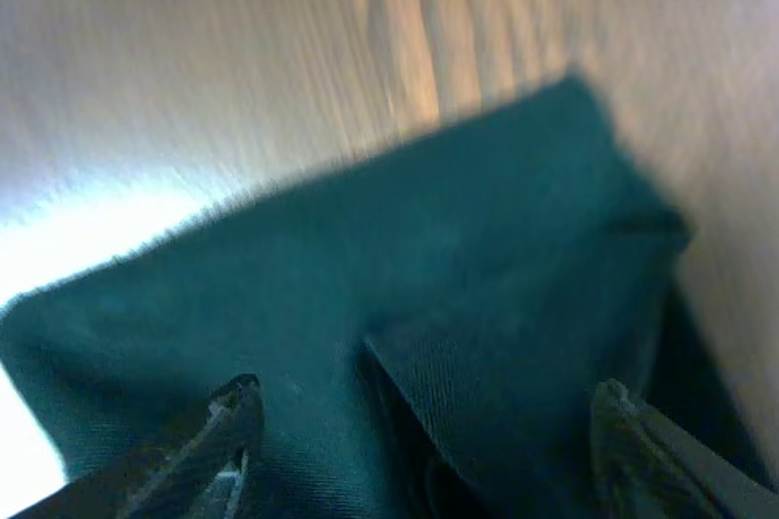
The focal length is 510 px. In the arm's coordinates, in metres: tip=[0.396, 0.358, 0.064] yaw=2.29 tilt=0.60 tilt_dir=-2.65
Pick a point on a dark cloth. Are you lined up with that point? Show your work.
Dark cloth: at (429, 291)
Spot straight below the gripper: (398, 378)
Gap right in the picture ≈ 0.010 m
Gap up in the picture ≈ 0.027 m
Picture right, in the arm's axes = (cos(yaw), sin(yaw)) = (cos(2.29), sin(2.29)) = (-0.659, 0.752)
Picture up, in the arm's axes = (-sin(yaw), cos(yaw)) = (-0.752, -0.659)
Move = gap right × picture right + gap up × picture up = 0.010 × (-0.659, 0.752) + 0.027 × (-0.752, -0.659) = (-0.027, -0.010) m
Goal = tip + move = (0.396, 0.358) + (-0.027, -0.010) = (0.369, 0.348) m
Length of the move = √((-0.027)² + (-0.010)²) = 0.029 m
Lined up (within 0.02 m)? 0.029 ≥ 0.02, so no
